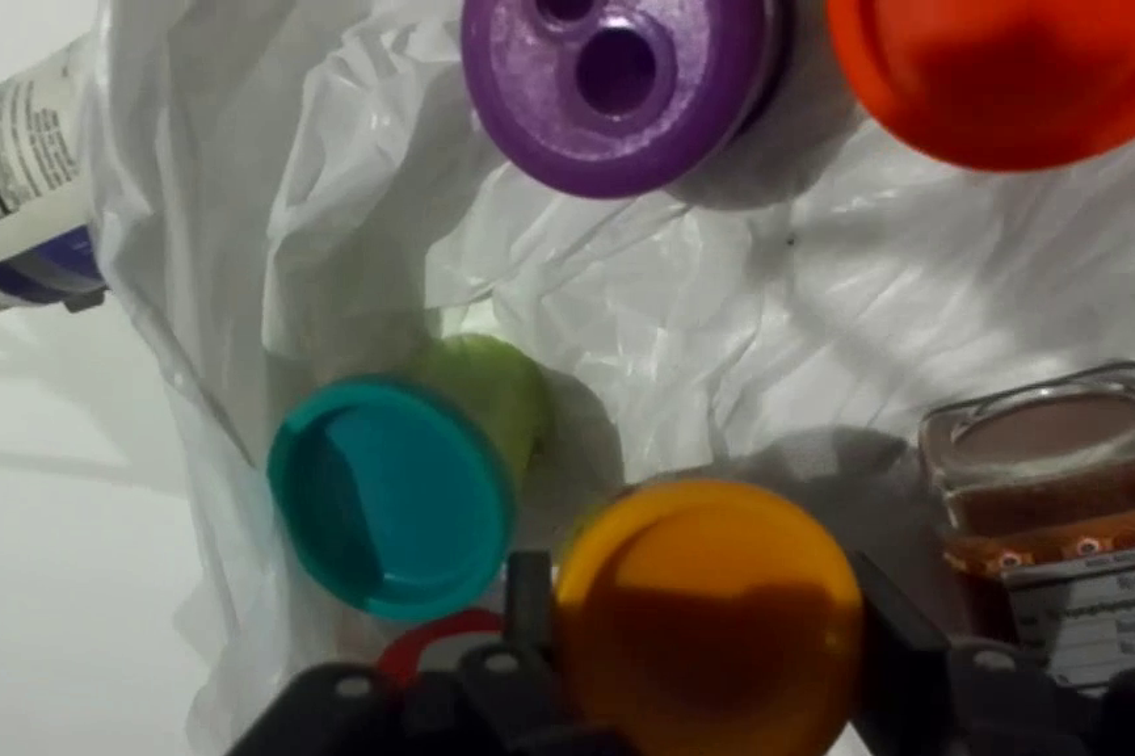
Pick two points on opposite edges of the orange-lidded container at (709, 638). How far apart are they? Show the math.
Physical span: about 4.9 cm
Edge pixels: (590, 522), (835, 738)
Span in the image = sqrt((835 - 590)^2 + (738 - 522)^2) = 327 px
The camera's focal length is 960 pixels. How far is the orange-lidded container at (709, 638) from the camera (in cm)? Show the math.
Distance = focal length * physical span / span in the image = 960 * 4.9 / 327 = 14.4 cm
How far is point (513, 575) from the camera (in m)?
0.154
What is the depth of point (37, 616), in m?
0.330
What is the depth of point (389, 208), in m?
0.202
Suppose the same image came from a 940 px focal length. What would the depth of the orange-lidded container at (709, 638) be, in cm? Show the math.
Distance = focal length * physical span / span in the image = 940 * 4.9 / 327 = 14.1 cm
